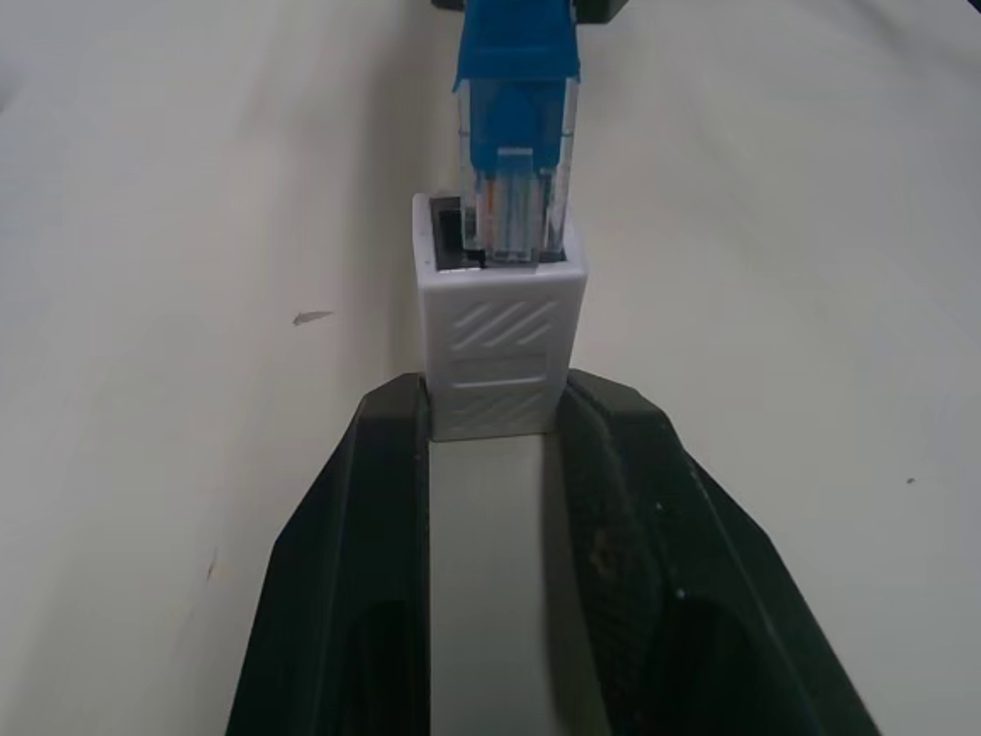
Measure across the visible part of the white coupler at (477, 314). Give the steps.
Physical span ≈ 1.9 cm
Edges: (423, 319), (578, 305)
Span in pixels = √((578 - 423)² + (319 - 305)²) = 156 px
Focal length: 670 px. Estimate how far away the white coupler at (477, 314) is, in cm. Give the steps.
Distance from the camera = focal length · physical span / span in pixels = 670 · 1.9 / 156 = 8.2 cm
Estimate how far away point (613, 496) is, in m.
0.069
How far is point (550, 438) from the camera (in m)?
0.102
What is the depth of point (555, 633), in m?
0.085
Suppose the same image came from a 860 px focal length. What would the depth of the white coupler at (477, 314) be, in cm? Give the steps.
Distance from the camera = focal length · physical span / span in pixels = 860 · 1.9 / 156 = 10.5 cm
